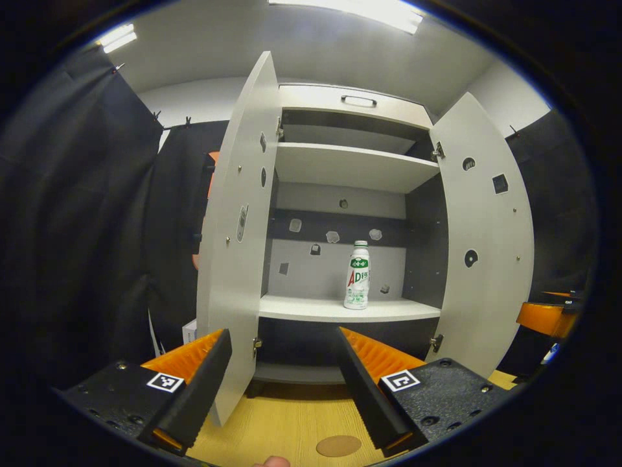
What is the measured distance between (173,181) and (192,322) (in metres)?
0.824

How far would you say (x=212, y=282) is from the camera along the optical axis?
0.191 meters

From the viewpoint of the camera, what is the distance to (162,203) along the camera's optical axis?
0.828m

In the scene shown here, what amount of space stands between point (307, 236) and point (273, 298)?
0.281 meters

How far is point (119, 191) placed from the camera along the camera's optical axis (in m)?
0.564

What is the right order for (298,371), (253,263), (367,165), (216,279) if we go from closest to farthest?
(216,279)
(253,263)
(298,371)
(367,165)

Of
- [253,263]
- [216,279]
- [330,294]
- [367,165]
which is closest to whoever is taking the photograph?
[216,279]

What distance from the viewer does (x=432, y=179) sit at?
571mm

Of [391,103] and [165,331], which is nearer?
[391,103]

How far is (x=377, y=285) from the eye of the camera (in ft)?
2.455

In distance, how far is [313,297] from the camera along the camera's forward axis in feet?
2.289

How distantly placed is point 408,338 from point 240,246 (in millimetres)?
627

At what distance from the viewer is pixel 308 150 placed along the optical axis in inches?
20.10

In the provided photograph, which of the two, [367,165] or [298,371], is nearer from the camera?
[298,371]

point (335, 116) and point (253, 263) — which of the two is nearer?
point (253, 263)

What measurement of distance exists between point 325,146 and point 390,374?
1.769 feet

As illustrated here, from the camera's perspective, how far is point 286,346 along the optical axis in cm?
59.7

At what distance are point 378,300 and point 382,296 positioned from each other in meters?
0.089

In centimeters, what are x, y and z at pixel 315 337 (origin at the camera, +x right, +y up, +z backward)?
(2.9, -42.6, -66.6)

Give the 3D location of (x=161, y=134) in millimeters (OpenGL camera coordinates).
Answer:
(-847, 675, -842)

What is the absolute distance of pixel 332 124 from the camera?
1.900 feet

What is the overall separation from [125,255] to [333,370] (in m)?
0.933

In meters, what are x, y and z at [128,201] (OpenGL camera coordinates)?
(-0.788, 0.169, -0.635)
